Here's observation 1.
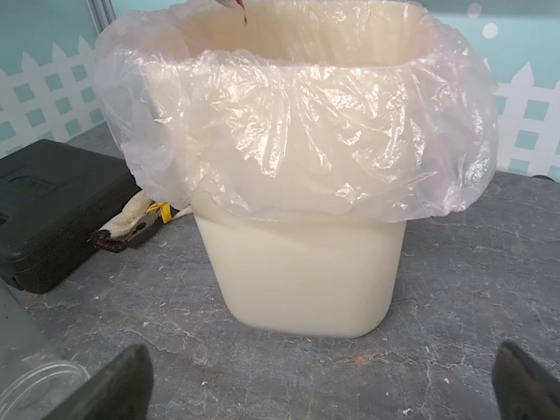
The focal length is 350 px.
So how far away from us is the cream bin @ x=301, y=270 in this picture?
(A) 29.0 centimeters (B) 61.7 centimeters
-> A
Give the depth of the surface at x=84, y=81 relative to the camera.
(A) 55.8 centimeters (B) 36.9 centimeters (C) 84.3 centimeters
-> C
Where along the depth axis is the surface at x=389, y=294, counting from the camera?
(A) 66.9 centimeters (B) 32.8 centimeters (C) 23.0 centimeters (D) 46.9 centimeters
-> B
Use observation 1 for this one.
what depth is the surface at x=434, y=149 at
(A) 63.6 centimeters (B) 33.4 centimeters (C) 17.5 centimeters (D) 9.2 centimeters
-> C
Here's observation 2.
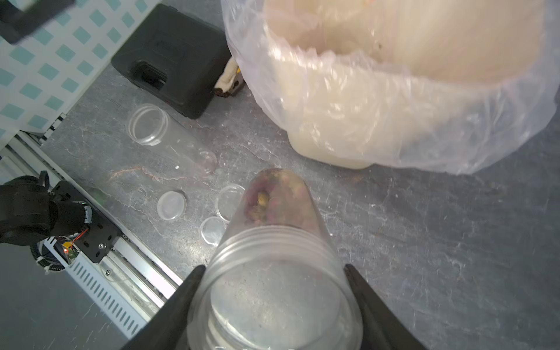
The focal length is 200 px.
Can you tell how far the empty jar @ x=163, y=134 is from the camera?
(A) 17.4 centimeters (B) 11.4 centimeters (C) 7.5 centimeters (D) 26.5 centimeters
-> D
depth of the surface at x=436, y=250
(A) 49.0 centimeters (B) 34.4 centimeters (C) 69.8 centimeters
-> B
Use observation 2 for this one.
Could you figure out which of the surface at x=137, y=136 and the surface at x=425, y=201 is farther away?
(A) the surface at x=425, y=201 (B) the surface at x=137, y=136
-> A
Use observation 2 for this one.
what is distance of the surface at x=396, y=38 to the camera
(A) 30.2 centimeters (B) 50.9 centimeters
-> A
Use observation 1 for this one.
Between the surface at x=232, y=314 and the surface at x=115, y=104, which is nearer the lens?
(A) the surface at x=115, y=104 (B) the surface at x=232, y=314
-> A
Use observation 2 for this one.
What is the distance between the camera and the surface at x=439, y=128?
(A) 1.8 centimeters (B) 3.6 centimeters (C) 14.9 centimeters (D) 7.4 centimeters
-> C
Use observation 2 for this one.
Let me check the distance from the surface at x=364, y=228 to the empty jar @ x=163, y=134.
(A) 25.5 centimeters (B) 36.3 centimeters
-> B
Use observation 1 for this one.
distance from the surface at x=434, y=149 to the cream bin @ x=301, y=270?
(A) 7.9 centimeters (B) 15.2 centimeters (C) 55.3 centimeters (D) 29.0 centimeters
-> B
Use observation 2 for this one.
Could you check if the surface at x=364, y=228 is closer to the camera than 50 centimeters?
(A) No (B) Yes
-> B
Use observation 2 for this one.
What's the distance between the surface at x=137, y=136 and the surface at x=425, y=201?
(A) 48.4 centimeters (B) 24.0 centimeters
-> A
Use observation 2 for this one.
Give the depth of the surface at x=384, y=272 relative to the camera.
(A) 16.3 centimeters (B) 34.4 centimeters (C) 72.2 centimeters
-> B
